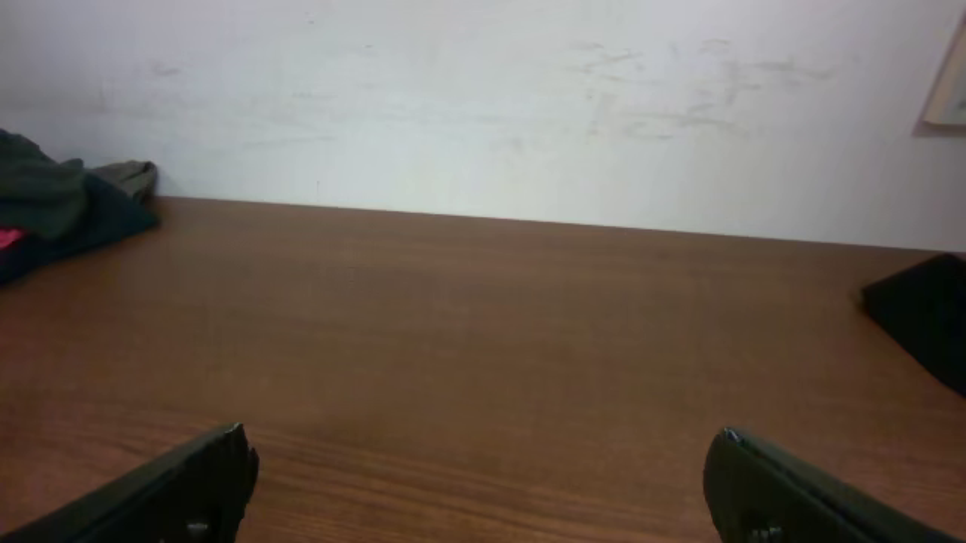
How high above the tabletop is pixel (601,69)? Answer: About 7.1 in
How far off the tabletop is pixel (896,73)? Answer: About 7.2 in
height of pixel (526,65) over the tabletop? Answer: About 7.2 in
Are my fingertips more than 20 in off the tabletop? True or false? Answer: False
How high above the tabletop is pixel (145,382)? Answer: About 0.0 in
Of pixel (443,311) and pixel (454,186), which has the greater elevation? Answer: Pixel (454,186)
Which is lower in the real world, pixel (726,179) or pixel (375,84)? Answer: Pixel (726,179)
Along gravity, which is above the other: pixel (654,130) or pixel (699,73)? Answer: Pixel (699,73)
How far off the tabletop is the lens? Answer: About 9.9 in
